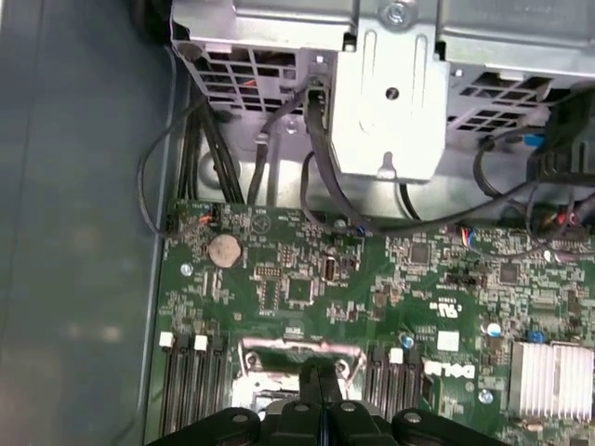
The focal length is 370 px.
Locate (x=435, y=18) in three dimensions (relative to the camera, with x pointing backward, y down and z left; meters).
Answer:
(-0.159, -0.091, -0.061)

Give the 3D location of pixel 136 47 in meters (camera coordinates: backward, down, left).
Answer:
(-0.183, -0.090, 0.080)

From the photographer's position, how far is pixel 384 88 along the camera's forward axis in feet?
0.51

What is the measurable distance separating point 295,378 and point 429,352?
8.7cm

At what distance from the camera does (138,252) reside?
20.6cm

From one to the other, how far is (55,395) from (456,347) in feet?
0.71

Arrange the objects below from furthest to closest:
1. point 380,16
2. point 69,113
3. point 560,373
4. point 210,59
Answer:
point 560,373 > point 210,59 > point 380,16 > point 69,113

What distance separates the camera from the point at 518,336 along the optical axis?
0.23m

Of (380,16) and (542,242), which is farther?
(542,242)

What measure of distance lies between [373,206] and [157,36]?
164 mm

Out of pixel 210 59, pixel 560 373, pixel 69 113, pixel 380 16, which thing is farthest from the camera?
pixel 560 373

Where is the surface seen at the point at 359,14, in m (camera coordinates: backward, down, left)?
(-0.159, -0.093, -0.027)

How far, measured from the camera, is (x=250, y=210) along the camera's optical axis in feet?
0.78

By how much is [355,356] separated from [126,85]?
0.657 ft

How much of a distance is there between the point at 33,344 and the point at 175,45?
135 mm

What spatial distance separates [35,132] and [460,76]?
174 millimetres

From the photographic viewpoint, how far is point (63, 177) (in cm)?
13.5

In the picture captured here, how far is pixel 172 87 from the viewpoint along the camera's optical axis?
9.10 inches

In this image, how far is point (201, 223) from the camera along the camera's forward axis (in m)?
0.24

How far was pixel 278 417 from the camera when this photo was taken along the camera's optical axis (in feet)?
0.33

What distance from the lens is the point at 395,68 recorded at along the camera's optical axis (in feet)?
0.51

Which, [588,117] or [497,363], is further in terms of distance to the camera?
[497,363]

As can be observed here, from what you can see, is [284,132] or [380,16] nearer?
[380,16]
